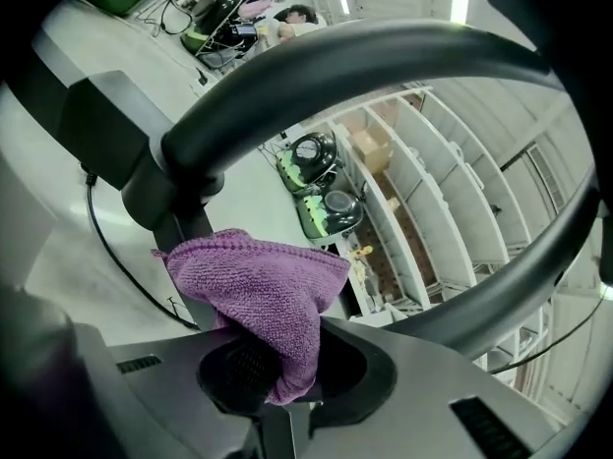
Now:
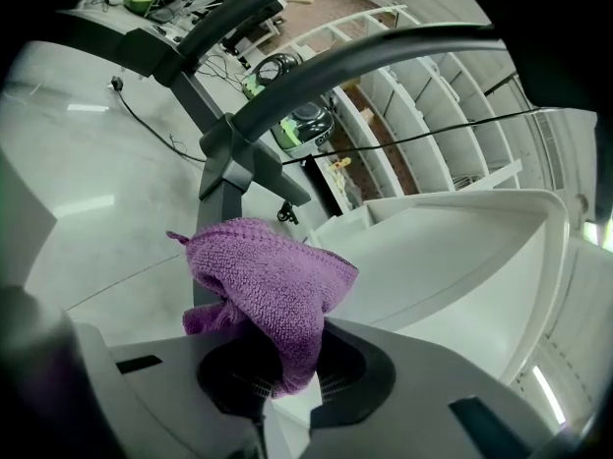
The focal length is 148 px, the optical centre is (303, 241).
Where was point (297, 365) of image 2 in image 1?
on the gripper
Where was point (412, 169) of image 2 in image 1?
[431, 255]
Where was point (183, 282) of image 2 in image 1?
out of view
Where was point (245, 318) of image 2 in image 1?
on the gripper
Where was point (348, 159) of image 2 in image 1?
[370, 248]
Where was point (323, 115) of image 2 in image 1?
[353, 207]
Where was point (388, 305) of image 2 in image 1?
out of view
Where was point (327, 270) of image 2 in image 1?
moved
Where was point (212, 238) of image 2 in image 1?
moved
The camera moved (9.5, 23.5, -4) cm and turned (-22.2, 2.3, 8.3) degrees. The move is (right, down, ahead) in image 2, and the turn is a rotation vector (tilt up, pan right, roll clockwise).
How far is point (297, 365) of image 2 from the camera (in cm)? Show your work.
Match in image 1: it moves with the camera, so can't triangulate
Depth by eye: about 6.9 cm
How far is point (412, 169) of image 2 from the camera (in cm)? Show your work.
Match in image 1: (431, 255)
Lens distortion: too large to triangulate
Depth by eye: about 129.3 cm
